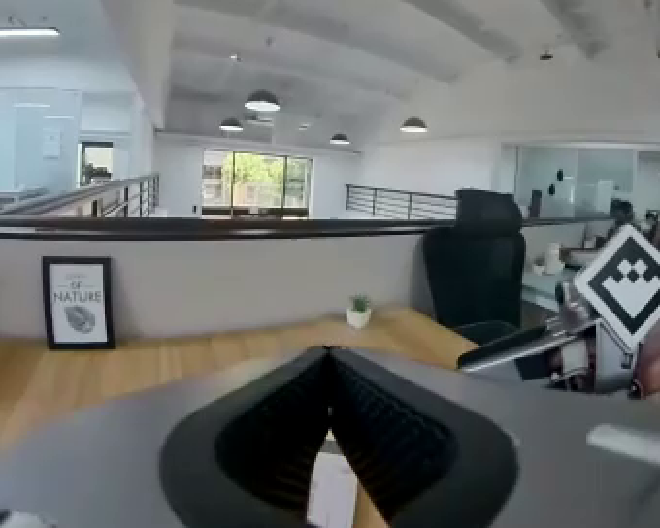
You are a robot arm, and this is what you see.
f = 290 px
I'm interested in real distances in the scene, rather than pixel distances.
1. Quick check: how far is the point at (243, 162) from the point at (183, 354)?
Roughly 6.4 meters.
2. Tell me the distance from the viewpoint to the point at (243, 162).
Roughly 6.3 meters.
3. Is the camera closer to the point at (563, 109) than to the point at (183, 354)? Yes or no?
No.
